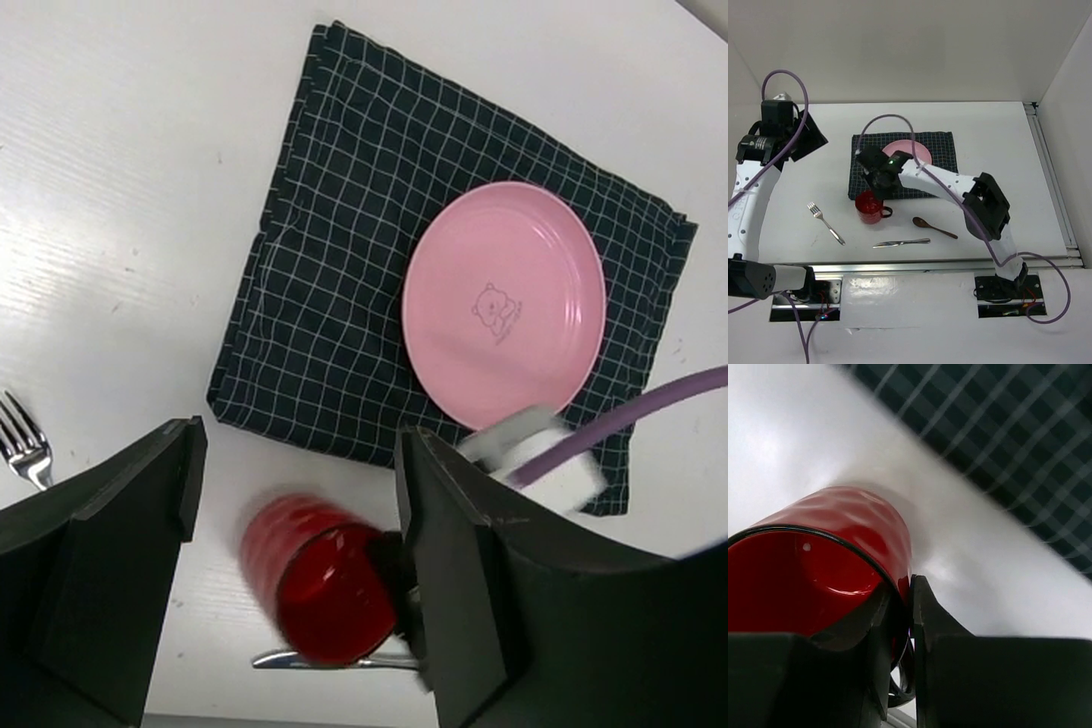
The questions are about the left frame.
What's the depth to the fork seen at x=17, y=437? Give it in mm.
About 355 mm.
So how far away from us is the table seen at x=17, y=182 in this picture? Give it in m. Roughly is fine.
I'd estimate 0.34 m.
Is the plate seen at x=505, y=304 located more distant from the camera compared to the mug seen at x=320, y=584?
Yes.
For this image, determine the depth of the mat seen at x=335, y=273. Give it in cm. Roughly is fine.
Approximately 43 cm.
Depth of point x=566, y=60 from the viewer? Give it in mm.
I'd estimate 513 mm.
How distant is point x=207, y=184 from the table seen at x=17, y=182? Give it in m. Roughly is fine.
0.12 m
